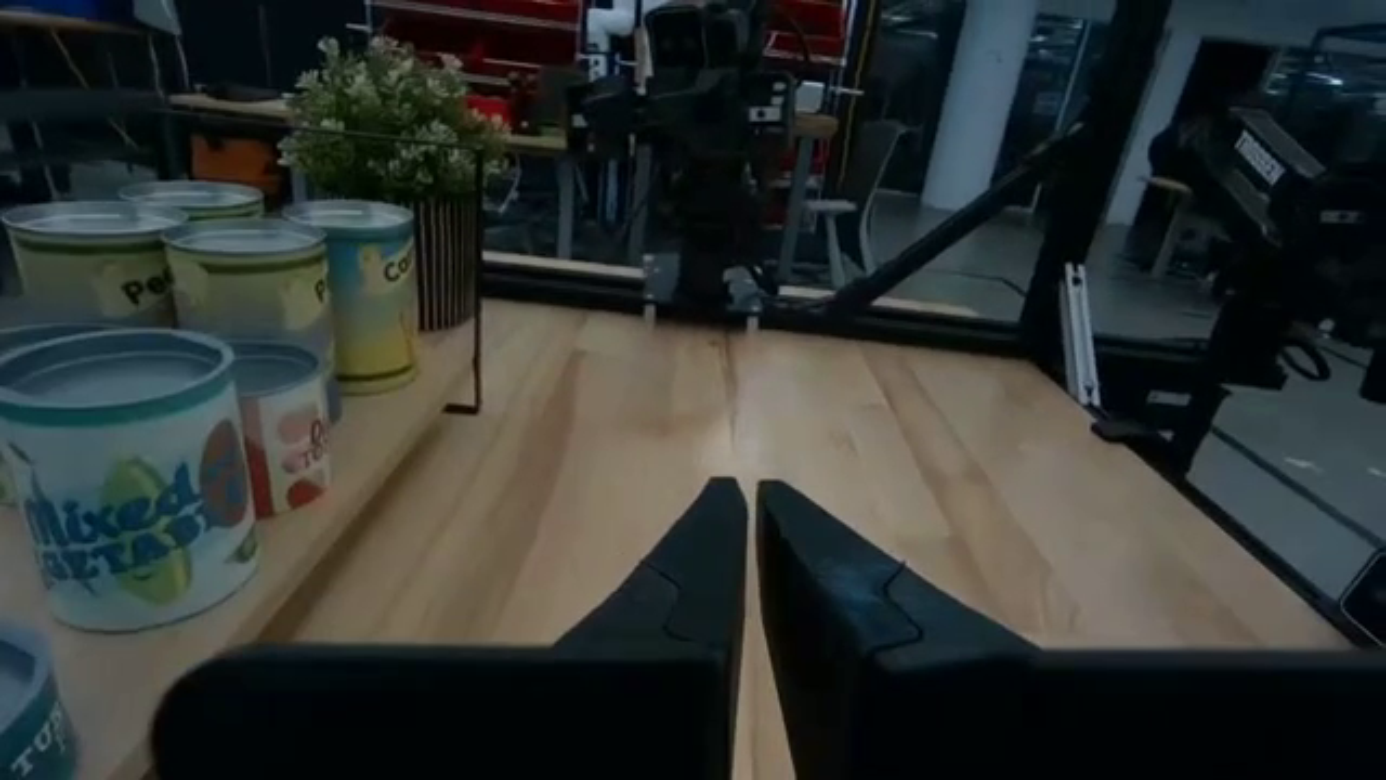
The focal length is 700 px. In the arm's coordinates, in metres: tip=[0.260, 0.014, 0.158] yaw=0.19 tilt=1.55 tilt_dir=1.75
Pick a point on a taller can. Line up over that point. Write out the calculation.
Taller can: pixel (247, 263)
Going straight down, the gripper lands: below the image
Gap right in the image ≈ -0.211 m
Gap up in the image ≈ 0.219 m
Image right, in the arm's axes = (cos(yaw), sin(yaw)) = (cos(0.19), sin(0.19)) = (0.982, 0.189)
Image up, in the arm's axes = (-sin(yaw), cos(yaw)) = (-0.189, 0.982)
Move = gap right · image right + gap up · image up = -0.211 · (0.982, 0.189) + 0.219 · (-0.189, 0.982) = (-0.249, 0.175) m
Target = tip + move = (0.260, 0.014) + (-0.249, 0.175) = (0.011, 0.189) m
Length of the move = √((-0.249)² + 0.175²) = 0.304 m
Lined up before moving (within 0.02 m)? 0.304 ≥ 0.02, so no
